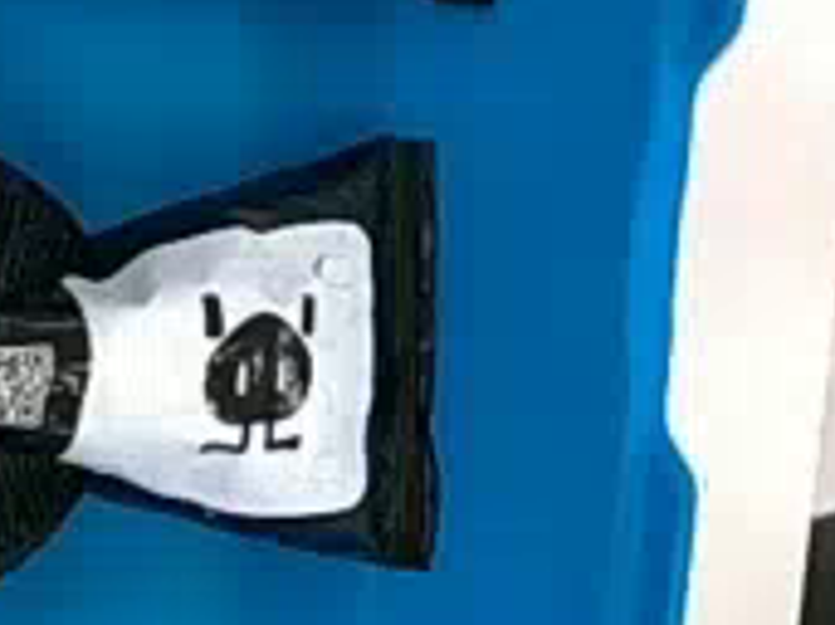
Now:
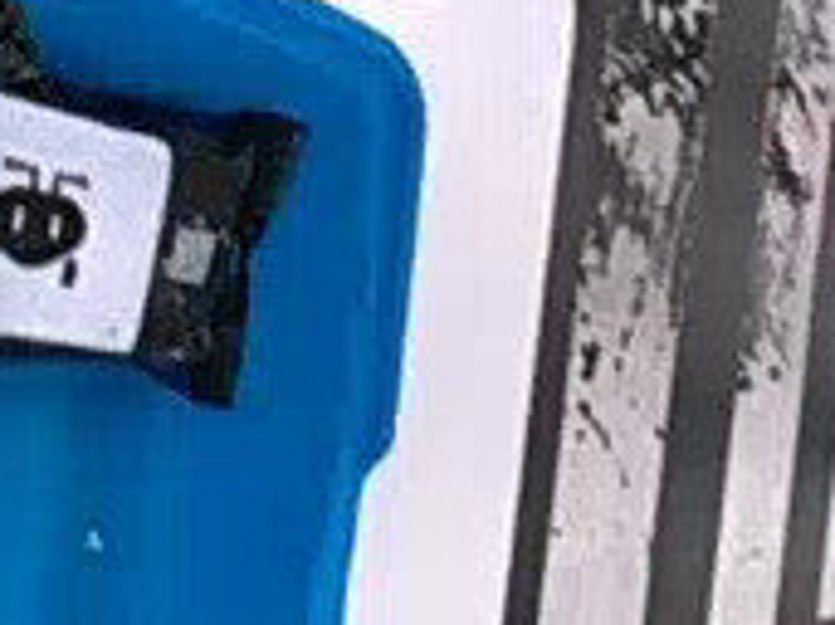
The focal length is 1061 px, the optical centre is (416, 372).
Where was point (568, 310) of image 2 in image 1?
hidden
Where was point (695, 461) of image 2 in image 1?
out of view
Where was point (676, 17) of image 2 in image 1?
out of view
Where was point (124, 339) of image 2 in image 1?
out of view
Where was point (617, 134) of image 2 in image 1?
out of view
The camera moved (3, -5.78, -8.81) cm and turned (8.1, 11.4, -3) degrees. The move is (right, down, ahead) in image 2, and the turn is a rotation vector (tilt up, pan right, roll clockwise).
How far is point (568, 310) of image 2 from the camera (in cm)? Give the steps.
Same point in image 1: hidden, so can't triangulate
Estimated depth ≈ 188.5 cm
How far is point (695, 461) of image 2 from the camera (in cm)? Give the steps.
Same point in image 1: out of view, so can't triangulate
Estimated depth ≈ 234.2 cm
